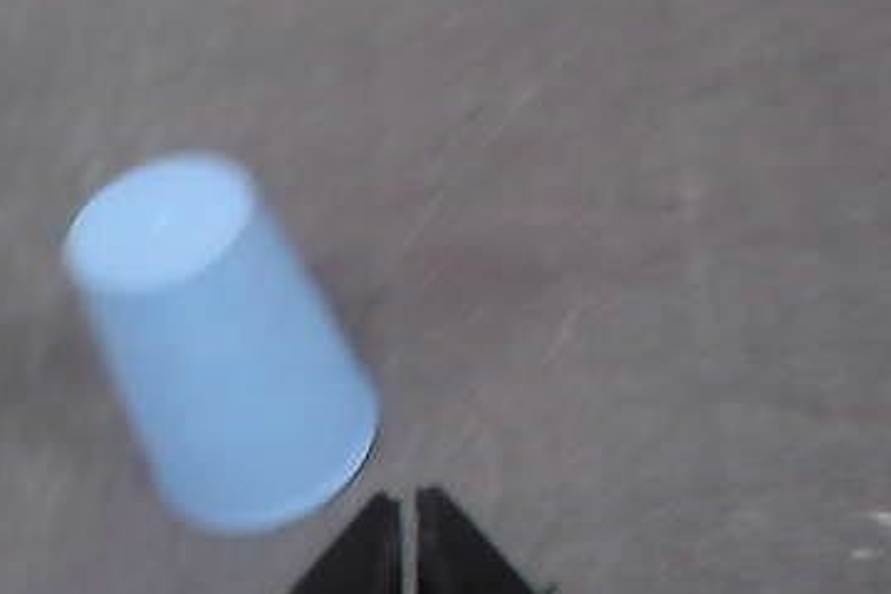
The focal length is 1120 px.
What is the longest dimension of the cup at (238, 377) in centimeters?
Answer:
approximately 12.6 centimeters
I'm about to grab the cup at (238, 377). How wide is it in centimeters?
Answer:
approximately 7.1 centimeters
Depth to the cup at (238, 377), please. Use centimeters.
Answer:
approximately 33.7 centimeters
